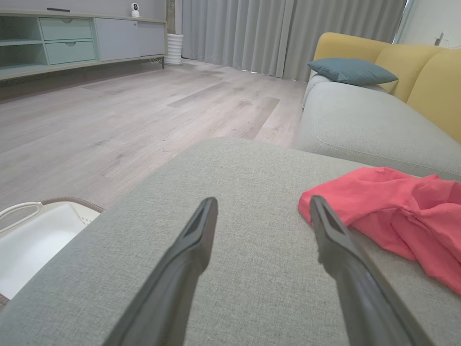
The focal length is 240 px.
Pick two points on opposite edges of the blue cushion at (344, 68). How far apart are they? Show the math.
Actual size ≈ 65.0 cm
Endpoints: (308, 62), (396, 79)
Size in the image = √((396 − 308)² + (79 − 62)²) = 90 px
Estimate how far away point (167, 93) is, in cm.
196.6
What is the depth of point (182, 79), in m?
2.48
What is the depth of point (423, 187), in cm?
25.5
